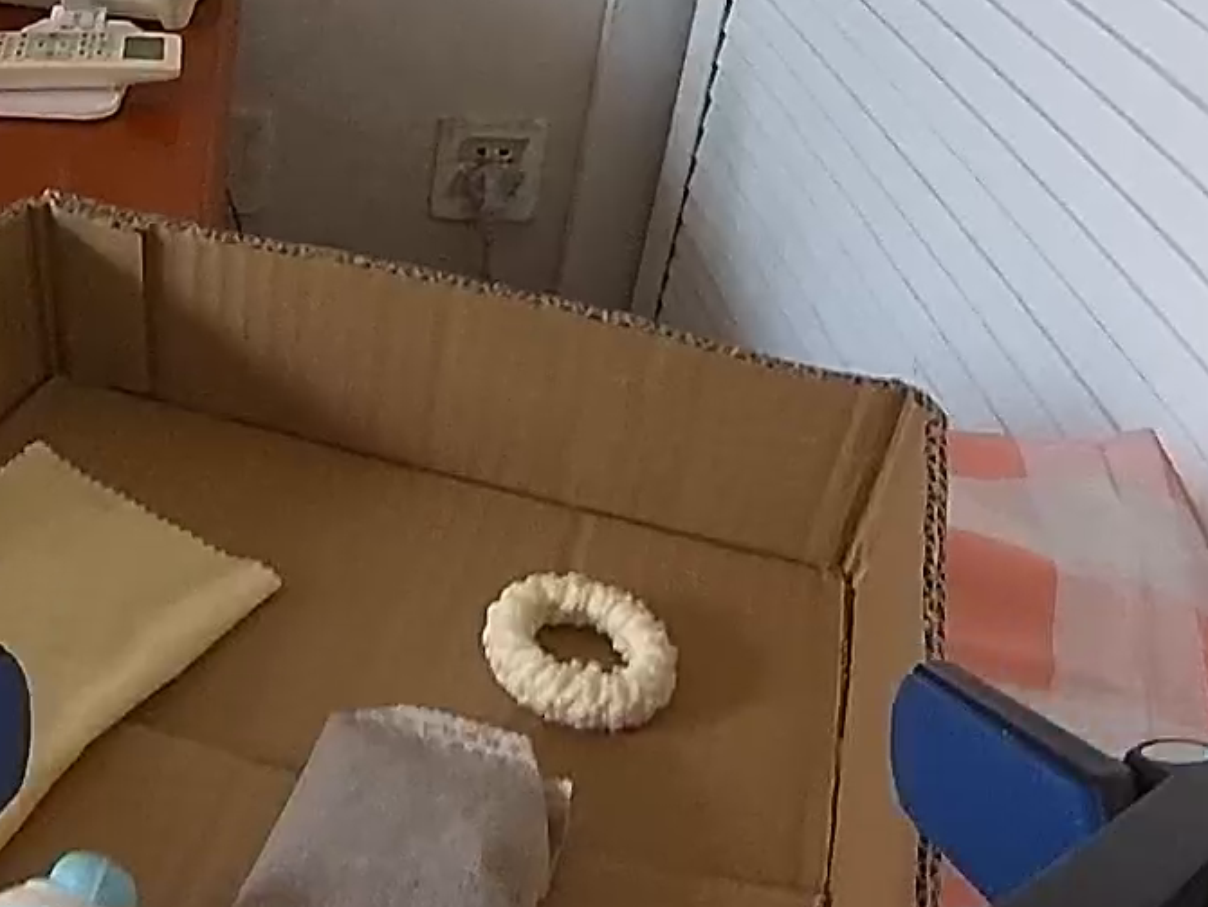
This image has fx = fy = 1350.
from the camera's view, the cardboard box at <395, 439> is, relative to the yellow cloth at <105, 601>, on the right.
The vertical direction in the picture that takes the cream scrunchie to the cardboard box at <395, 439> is up.
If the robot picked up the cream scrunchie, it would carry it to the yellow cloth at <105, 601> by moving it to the left in the frame.
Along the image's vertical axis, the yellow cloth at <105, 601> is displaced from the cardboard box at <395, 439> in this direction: down.
